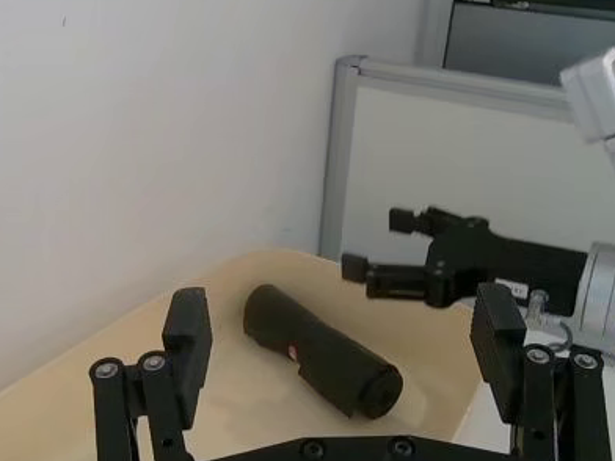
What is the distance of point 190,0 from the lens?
523 mm

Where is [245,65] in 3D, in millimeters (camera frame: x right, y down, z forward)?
(-61, -163, 617)

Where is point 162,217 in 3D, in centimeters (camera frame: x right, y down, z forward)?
(-13.4, -1.2, 57.7)

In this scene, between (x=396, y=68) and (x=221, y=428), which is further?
(x=396, y=68)

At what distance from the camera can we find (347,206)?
852mm

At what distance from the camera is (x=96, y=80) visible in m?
0.462

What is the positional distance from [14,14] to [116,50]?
89 mm

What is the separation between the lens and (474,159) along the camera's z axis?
732 millimetres

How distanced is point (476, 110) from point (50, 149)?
1.527ft

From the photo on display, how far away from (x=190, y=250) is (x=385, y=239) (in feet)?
1.012

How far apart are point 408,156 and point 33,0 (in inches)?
19.21

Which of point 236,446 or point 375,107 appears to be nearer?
point 236,446

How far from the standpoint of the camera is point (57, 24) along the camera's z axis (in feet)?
1.375

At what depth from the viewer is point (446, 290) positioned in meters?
0.379

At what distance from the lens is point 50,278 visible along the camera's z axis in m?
0.477

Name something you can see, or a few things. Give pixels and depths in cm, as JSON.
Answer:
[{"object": "garbage bag", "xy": [320, 352], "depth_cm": 55.2}]

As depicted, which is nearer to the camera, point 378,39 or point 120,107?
point 120,107

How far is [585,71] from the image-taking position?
30.6cm
